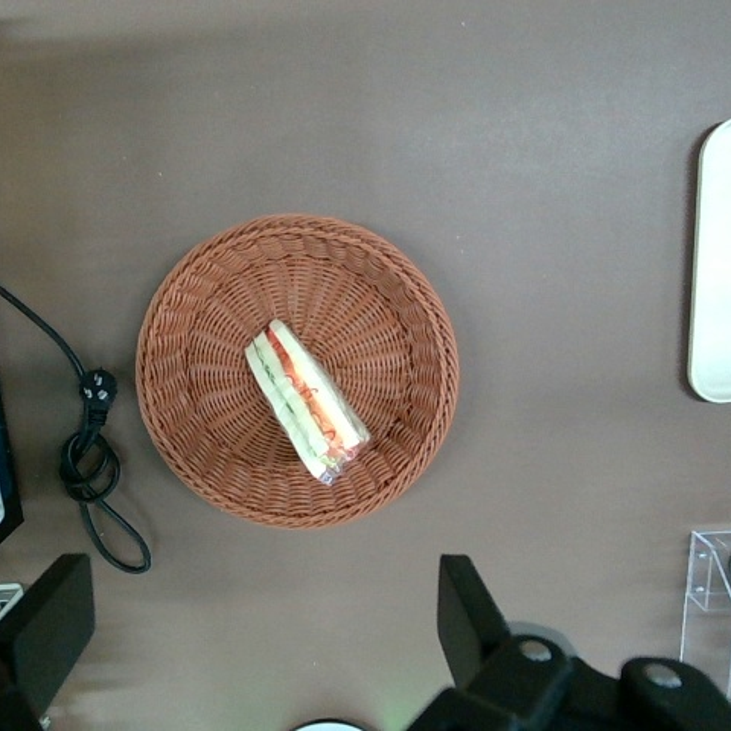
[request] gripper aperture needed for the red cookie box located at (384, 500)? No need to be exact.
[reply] Can't see any red cookie box.
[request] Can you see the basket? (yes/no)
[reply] Yes.
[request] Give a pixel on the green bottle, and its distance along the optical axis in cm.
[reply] No green bottle in this image.
